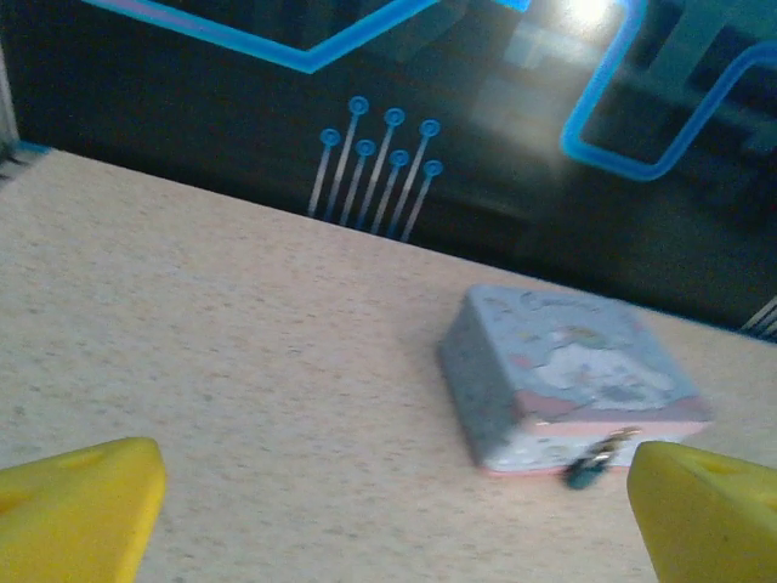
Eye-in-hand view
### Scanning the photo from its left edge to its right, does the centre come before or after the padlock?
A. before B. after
A

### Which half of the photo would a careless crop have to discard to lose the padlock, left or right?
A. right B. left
A

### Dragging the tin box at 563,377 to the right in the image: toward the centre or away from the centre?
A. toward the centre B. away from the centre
B

